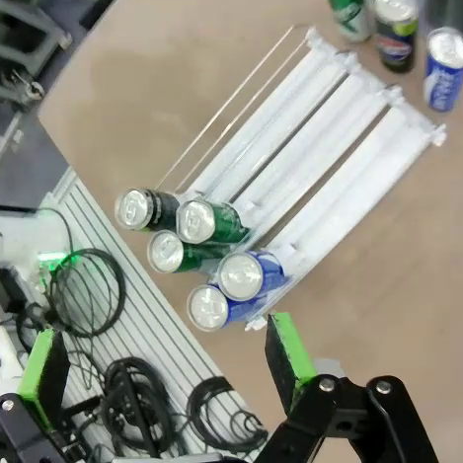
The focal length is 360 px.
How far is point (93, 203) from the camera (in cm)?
88.0
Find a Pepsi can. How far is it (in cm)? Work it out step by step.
Location: (248, 274)
Edge pixels: (243, 252), (257, 295)
Size in pixels = √((257 - 243)² + (295 - 252)²) = 45 px
Physical size ≈ 4.7 cm
Distance = focal length · physical size / size in pixels = 360 · 4.7 / 45 = 37.6 cm
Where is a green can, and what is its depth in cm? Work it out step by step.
Location: (204, 221)
Edge pixels: (213, 203), (213, 241)
Size in pixels = 241 - 203 = 38 px
Physical size ≈ 4.2 cm
Distance = focal length · physical size / size in pixels = 360 · 4.2 / 38 = 39.8 cm
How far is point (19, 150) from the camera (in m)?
2.320
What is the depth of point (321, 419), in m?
0.080
